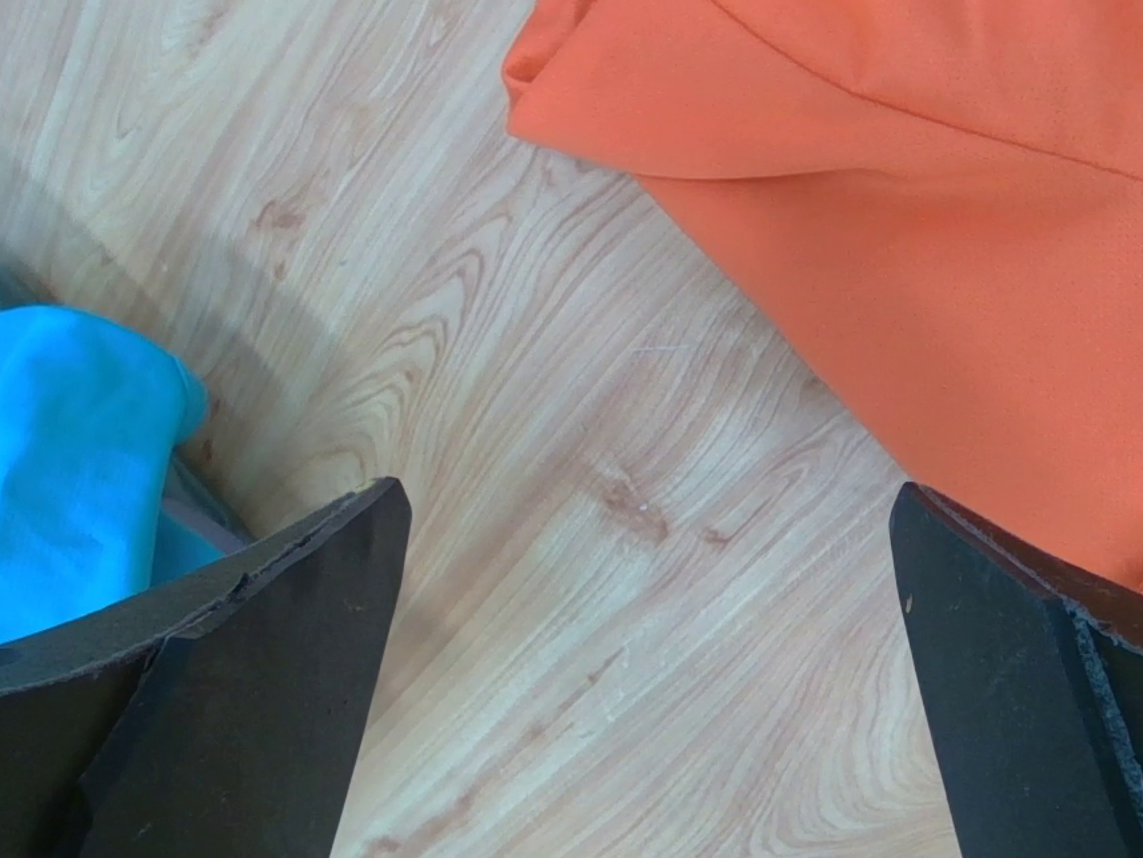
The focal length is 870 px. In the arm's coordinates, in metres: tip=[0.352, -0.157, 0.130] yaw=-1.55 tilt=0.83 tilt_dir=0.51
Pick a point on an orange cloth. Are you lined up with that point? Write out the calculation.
Orange cloth: at (1071, 150)
Going straight down, the gripper lands at: (839, 409)
Error right in the image ≈ 0.056 m
Error up in the image ≈ 0.070 m
Image right, in the arm's axes = (cos(yaw), sin(yaw)) = (cos(-1.55), sin(-1.55)) = (0.021, -1.000)
Image up, in the arm's axes = (-sin(yaw), cos(yaw)) = (1.000, 0.021)
Move = error right × image right + error up × image up = 0.056 × (0.021, -1.000) + 0.070 × (1.000, 0.021) = (0.071, -0.055) m
Goal = tip + move = (0.352, -0.157) + (0.071, -0.055) = (0.423, -0.212) m
Distance to move = √(0.071² + (-0.055)²) = 0.090 m
Lined up (within 0.02 m)? 0.090 ≥ 0.02, so no
